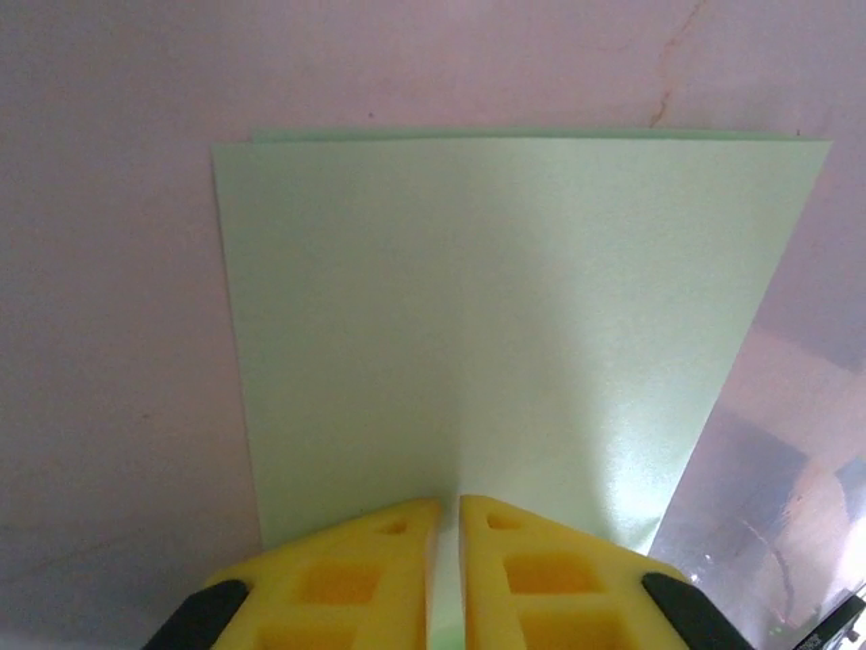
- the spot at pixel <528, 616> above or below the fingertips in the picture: below
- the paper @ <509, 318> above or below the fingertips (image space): above
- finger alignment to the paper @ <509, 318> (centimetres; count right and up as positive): (1.0, 3.7)
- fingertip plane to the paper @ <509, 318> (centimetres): 0.6
